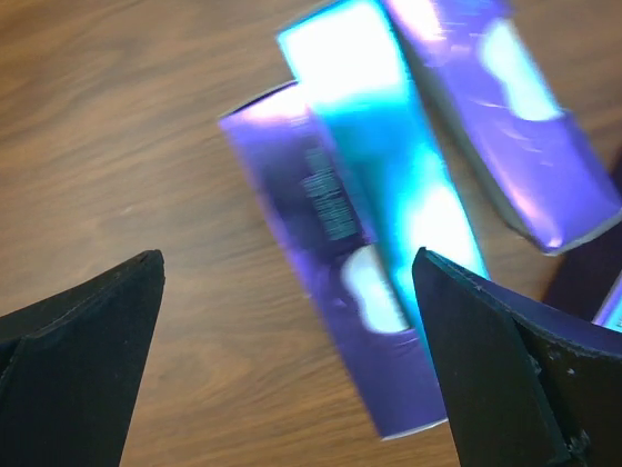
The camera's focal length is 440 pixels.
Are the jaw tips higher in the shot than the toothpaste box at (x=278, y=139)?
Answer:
no
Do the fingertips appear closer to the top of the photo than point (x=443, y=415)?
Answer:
yes
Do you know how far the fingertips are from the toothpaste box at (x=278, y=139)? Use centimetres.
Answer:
~6.6 centimeters
